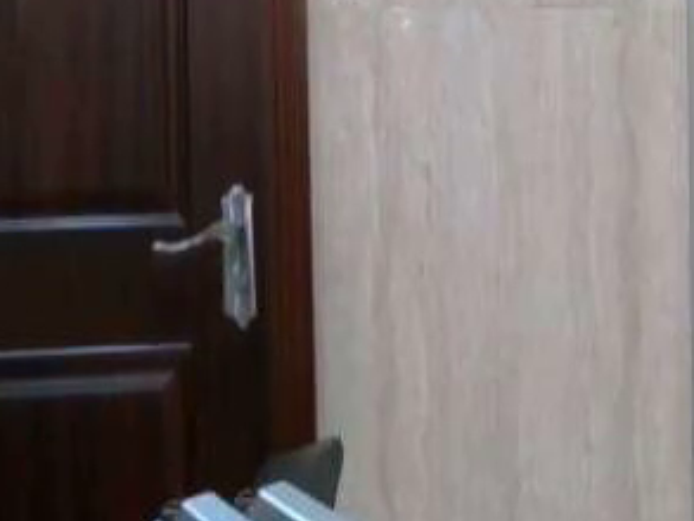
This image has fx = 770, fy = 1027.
The estimated depth of the point at 446,176 from the camera is 1.02 m.
The distance separating the point at 448,415 and the point at 27,240 is roughly 0.63 m.
The depth of the point at 221,169 is 1.14 m.
Relative to the camera, the point at 543,320 sits at a depth of 1.02 m.
Between the point at 221,169 and the point at 446,176, the distance is 0.33 m.
From the viewpoint of this photo, the point at 645,264 is 1.00 m away.
